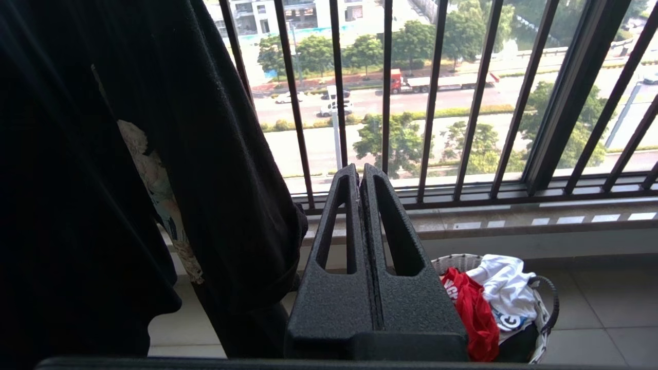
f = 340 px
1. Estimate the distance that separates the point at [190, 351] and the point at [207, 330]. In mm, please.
~75 mm
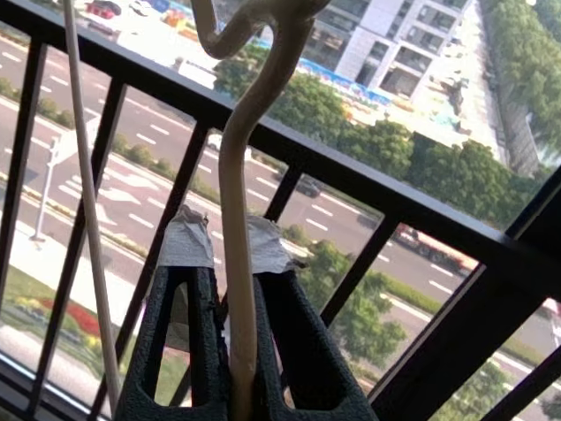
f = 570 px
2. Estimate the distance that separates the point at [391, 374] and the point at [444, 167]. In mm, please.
~259 mm
